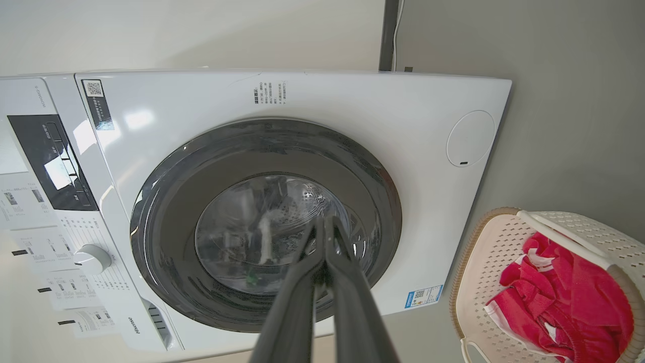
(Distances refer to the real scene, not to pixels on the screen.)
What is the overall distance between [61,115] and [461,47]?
2.263ft

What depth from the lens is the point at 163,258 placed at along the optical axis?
0.422 metres

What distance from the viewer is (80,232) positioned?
391 millimetres

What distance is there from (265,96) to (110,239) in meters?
0.349

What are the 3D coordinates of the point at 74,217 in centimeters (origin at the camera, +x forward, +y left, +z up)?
(37.8, 38.7, -2.2)

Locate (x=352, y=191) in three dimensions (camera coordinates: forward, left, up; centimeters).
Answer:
(44.4, -5.4, 1.9)

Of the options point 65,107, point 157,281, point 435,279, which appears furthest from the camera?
point 435,279

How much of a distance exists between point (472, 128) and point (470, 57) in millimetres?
150

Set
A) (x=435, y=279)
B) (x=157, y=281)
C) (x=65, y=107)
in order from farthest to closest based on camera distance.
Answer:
(x=435, y=279), (x=157, y=281), (x=65, y=107)

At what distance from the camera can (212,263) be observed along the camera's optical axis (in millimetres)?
484

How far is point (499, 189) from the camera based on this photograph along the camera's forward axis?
49.0 cm

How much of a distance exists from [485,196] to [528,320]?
0.245m

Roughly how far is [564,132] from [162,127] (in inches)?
23.02

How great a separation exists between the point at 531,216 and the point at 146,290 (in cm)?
62.9

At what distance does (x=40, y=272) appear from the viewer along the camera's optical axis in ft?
1.437

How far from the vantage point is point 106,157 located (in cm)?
35.2

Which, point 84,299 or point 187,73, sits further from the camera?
point 84,299

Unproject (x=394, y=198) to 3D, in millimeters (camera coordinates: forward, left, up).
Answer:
(474, -136, 7)

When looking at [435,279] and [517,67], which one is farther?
[435,279]

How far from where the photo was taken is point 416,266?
0.611m

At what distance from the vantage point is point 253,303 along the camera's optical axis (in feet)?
1.820

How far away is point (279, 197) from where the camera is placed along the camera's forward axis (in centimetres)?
47.0

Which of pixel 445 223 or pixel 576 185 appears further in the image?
pixel 445 223
